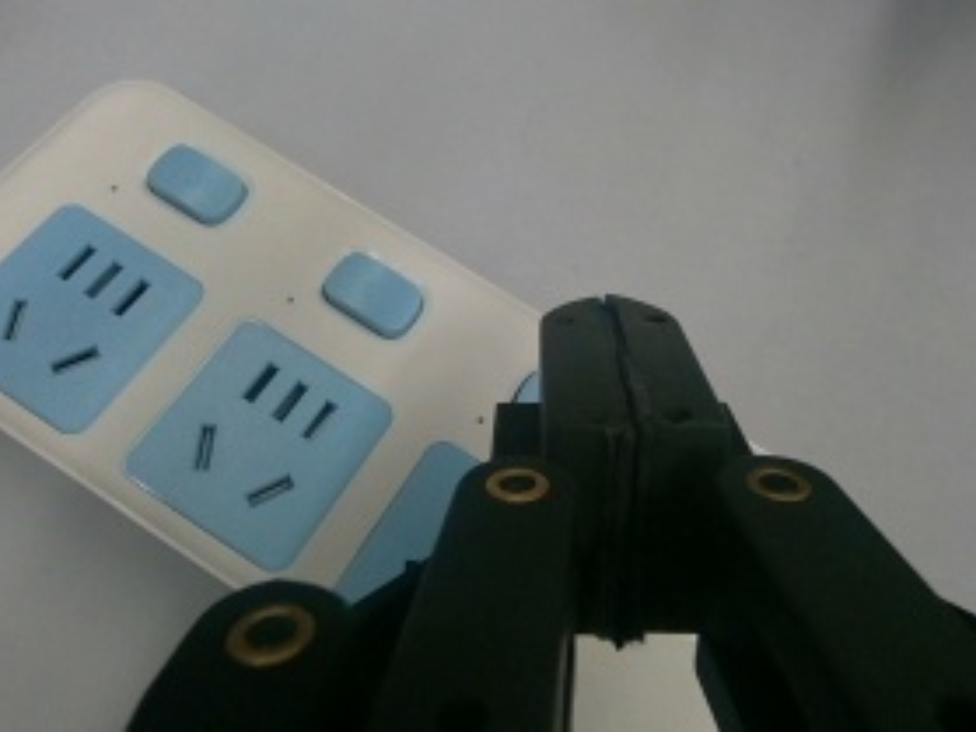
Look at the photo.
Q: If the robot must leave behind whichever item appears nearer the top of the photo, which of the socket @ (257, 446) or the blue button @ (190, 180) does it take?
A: the socket
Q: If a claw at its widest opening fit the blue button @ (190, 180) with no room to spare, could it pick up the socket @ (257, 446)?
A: no
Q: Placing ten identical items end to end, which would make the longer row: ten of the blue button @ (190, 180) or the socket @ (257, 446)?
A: the socket
